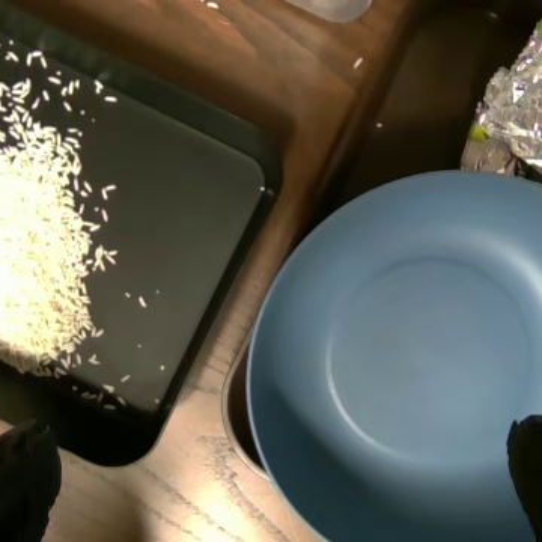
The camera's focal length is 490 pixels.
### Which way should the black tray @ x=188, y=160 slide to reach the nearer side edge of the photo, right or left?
Left.

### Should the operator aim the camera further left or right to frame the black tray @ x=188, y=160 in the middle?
Left.

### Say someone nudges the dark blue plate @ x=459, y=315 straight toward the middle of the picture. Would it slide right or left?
Left.

